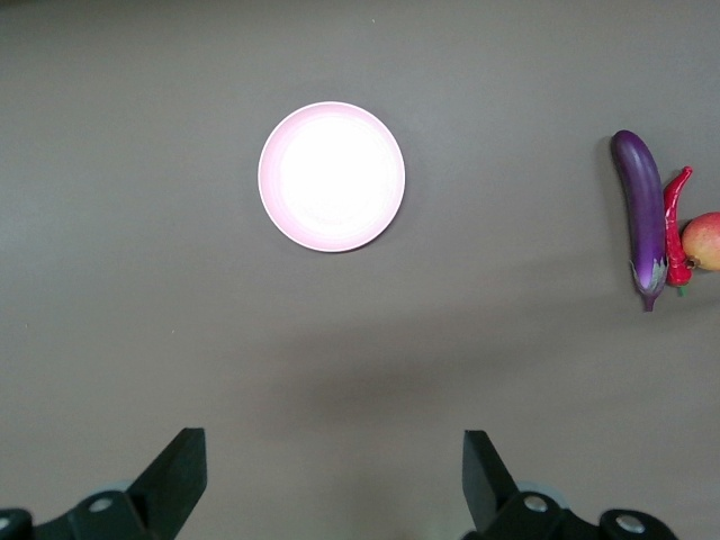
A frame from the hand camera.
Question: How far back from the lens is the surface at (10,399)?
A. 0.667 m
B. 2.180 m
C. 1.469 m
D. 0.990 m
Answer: A. 0.667 m

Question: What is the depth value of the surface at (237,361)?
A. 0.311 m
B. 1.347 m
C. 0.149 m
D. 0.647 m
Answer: D. 0.647 m

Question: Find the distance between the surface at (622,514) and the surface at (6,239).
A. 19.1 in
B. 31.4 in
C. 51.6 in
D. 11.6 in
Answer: B. 31.4 in

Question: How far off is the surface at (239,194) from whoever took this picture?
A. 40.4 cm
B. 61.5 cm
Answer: B. 61.5 cm

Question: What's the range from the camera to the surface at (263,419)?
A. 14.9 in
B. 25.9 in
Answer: B. 25.9 in

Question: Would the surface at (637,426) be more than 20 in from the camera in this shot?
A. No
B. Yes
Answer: B. Yes

